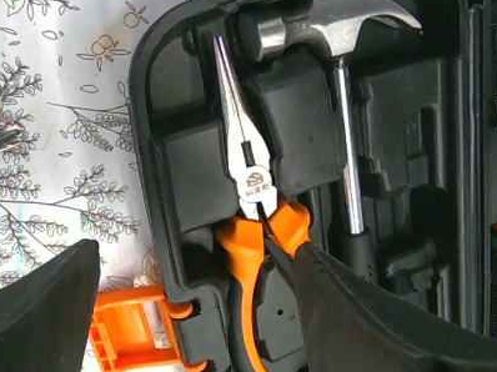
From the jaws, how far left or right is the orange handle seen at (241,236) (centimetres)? 1.8 centimetres to the right
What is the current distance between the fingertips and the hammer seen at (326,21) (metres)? 0.101 metres
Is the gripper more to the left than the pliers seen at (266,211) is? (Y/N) Y
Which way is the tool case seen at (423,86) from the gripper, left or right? right
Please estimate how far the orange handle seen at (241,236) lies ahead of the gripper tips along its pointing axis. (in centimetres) 3.0 centimetres
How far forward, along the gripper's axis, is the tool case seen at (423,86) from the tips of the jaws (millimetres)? 83 millimetres
